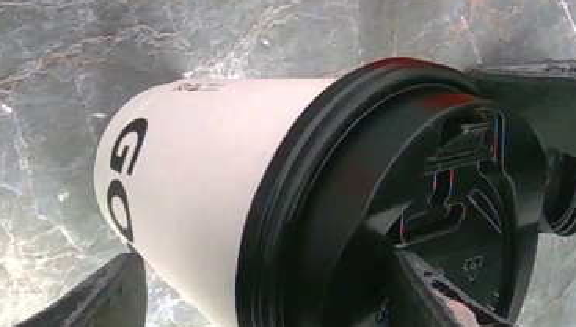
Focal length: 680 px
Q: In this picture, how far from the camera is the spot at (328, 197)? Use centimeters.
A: Seen from the camera, the spot at (328, 197) lies at a depth of 13.3 centimeters.
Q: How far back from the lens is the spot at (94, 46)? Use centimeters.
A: Along the camera's viewing axis, the spot at (94, 46) is 21.5 centimeters out.
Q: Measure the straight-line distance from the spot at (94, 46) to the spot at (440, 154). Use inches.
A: The direct distance between the spot at (94, 46) and the spot at (440, 154) works out to 4.8 inches.
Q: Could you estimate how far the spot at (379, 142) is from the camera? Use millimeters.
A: The spot at (379, 142) is at a depth of 136 millimeters.
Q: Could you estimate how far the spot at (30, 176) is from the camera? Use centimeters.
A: The z-distance from the camera to the spot at (30, 176) is 20.8 centimeters.
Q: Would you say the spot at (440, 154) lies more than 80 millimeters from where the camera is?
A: yes
